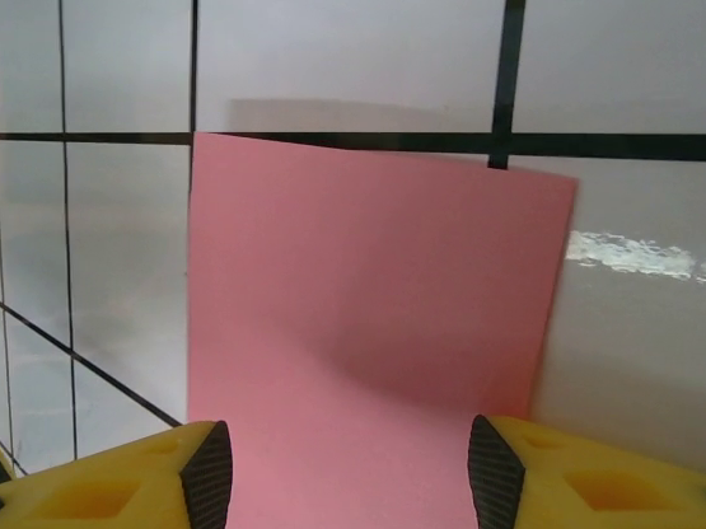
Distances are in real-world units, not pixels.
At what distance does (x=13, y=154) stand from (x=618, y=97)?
0.288 meters

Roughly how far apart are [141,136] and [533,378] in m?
0.149

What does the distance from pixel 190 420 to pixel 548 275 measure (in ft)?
0.433

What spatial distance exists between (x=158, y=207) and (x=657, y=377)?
0.151 meters

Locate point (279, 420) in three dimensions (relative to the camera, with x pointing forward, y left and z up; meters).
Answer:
(0.141, 0.021, -0.044)

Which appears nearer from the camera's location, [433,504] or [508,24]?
[508,24]

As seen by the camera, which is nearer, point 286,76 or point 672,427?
point 672,427

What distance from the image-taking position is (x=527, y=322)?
93 millimetres

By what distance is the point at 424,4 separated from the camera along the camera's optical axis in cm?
9.9

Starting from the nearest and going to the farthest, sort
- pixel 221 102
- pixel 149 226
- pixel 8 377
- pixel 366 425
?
pixel 366 425
pixel 221 102
pixel 149 226
pixel 8 377

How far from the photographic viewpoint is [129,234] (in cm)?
18.6

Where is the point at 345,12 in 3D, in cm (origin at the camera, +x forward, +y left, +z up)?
(11.2, 0.2, 5.7)

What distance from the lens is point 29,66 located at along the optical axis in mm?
233

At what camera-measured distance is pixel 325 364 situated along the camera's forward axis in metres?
0.127

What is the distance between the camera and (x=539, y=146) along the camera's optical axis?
0.088m

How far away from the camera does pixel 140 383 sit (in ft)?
0.628

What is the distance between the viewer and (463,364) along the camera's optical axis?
102mm

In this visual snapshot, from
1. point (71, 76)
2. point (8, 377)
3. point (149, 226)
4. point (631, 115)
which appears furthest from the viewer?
point (8, 377)

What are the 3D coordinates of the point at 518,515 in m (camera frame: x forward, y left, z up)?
(0.070, -0.023, -0.035)

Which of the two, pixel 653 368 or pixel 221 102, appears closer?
pixel 653 368

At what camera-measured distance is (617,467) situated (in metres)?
0.070

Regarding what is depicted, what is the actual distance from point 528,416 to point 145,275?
0.141 metres

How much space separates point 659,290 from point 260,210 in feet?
0.312
